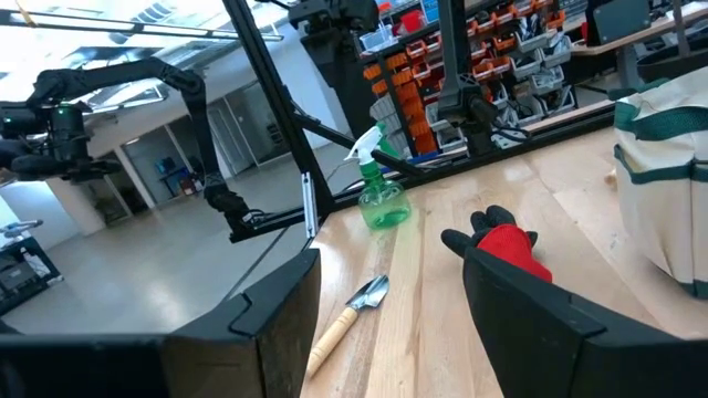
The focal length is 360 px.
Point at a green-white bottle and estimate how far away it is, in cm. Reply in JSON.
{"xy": [384, 205], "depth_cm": 62.1}
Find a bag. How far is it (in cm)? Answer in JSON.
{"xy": [662, 114], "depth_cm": 24.8}
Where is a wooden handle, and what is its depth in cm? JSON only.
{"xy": [330, 338], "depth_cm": 38.5}
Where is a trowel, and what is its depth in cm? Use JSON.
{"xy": [372, 292], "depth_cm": 45.3}
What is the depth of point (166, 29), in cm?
439.0
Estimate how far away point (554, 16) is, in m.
2.01
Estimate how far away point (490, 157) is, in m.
0.71
